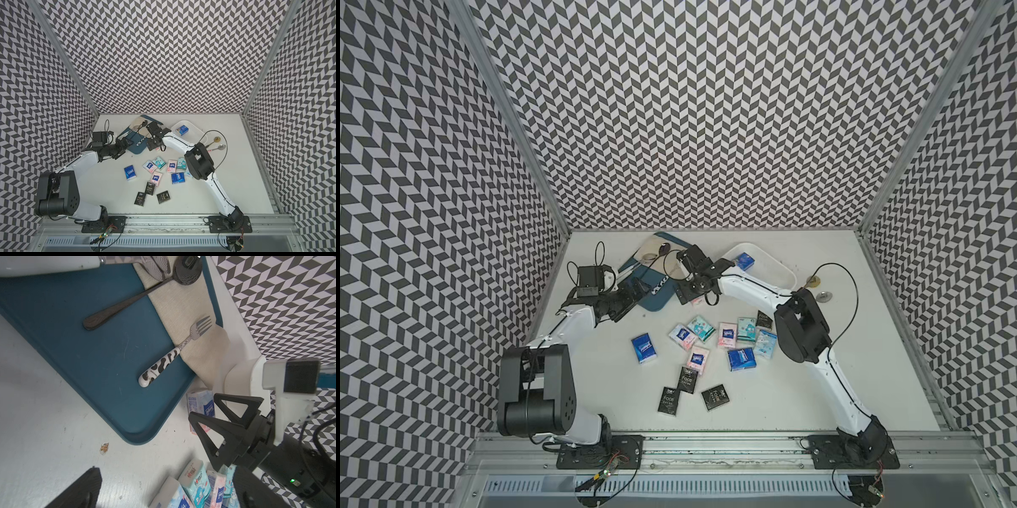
**Question:** Which side would I find the dark spoon near (132,299) on relative to my fingers, left or right?
**Answer:** left

**Question:** The dark spoon near (132,299): how far in front of the fingers, along the direction the hand points?
**Answer:** 5.4 in

**Question:** What's the approach-axis offset to the blue tray near (77,343) from the fingertips?
**Answer:** 3.2 in

